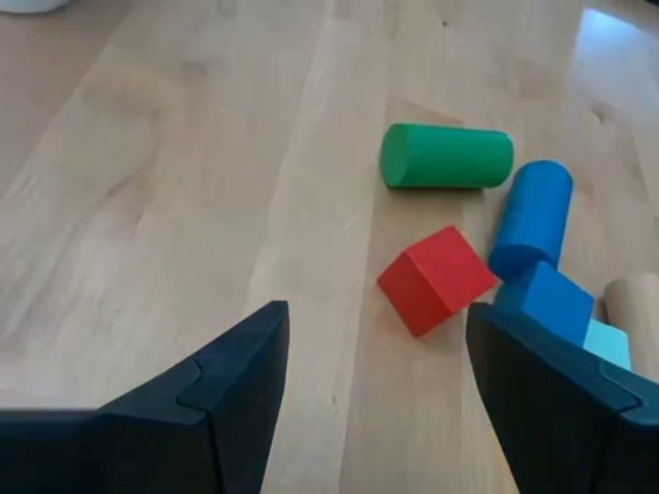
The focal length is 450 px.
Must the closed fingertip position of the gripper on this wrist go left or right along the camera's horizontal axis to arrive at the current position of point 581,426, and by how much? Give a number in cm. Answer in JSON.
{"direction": "right", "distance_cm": 2.5}

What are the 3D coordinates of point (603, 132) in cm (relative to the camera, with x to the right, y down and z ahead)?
(19.3, -8.1, 30.8)

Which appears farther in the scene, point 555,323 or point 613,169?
point 613,169

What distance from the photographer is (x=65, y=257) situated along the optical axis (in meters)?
0.159

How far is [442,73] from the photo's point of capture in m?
0.281

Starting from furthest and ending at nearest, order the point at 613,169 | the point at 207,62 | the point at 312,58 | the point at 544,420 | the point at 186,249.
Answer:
the point at 613,169 > the point at 312,58 > the point at 207,62 > the point at 186,249 > the point at 544,420

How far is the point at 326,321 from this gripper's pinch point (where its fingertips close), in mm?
70

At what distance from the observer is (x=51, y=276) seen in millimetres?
154

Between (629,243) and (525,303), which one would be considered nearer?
(525,303)

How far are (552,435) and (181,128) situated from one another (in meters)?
0.185

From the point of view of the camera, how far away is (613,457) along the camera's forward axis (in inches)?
2.25

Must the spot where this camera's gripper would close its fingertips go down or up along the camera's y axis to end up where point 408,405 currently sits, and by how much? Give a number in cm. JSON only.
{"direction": "down", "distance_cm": 4.1}

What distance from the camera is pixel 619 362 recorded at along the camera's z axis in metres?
0.189

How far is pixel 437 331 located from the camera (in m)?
0.190

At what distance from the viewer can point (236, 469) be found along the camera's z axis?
2.79 inches

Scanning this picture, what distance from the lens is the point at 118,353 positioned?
149 millimetres

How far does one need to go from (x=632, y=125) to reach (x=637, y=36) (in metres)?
0.145

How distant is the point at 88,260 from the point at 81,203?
0.080ft

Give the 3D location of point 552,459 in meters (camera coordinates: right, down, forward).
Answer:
(0.036, 0.034, 0.071)

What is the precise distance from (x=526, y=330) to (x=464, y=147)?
14.3cm

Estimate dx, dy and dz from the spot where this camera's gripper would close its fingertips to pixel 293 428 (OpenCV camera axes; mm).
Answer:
(-25, 43, 45)

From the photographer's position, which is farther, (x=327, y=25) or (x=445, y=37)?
(x=445, y=37)

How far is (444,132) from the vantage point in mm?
210

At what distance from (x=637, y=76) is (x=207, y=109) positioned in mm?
361

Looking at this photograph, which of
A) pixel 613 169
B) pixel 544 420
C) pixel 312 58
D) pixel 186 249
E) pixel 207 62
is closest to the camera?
pixel 544 420

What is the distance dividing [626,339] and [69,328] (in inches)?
8.91

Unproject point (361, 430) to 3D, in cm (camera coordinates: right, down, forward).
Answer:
(1.2, 6.7, 16.1)
